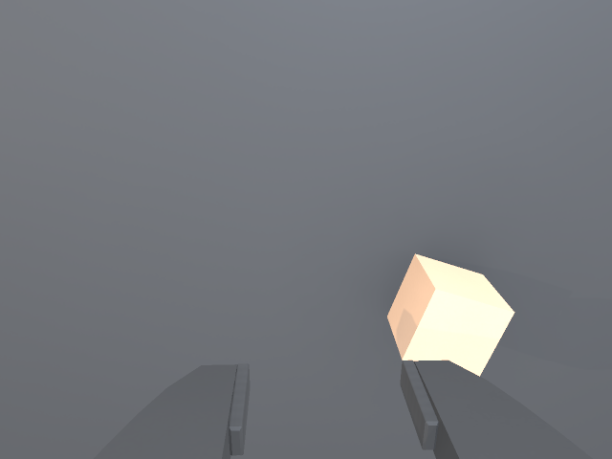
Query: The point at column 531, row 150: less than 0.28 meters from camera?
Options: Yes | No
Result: Yes
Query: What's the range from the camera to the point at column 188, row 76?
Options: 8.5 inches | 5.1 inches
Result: 5.1 inches
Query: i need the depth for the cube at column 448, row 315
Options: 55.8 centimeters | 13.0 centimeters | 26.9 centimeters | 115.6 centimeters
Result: 13.0 centimeters
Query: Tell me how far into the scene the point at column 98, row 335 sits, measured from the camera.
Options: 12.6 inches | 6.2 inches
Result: 6.2 inches
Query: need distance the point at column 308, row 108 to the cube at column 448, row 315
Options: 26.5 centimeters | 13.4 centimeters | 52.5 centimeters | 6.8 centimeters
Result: 6.8 centimeters
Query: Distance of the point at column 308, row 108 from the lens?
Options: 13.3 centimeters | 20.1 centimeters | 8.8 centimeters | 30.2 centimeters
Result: 13.3 centimeters
